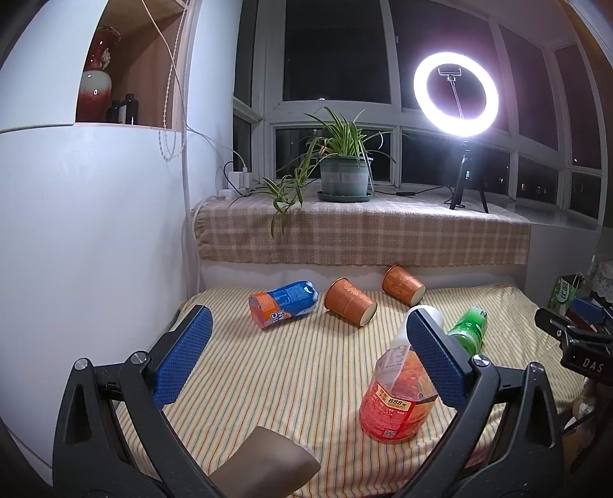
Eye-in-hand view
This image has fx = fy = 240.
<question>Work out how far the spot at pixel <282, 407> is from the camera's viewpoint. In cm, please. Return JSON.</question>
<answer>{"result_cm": 25}</answer>
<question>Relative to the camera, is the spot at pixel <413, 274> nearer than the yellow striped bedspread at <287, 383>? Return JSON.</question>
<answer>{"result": false}</answer>
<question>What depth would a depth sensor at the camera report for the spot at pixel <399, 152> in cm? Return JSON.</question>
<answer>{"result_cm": 111}</answer>
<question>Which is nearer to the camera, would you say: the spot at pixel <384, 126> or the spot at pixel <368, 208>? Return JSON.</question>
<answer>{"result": "spot at pixel <368, 208>"}</answer>
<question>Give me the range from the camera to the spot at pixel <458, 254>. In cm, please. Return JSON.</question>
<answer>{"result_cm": 49}</answer>
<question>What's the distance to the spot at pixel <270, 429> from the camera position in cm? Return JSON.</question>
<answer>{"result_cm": 21}</answer>
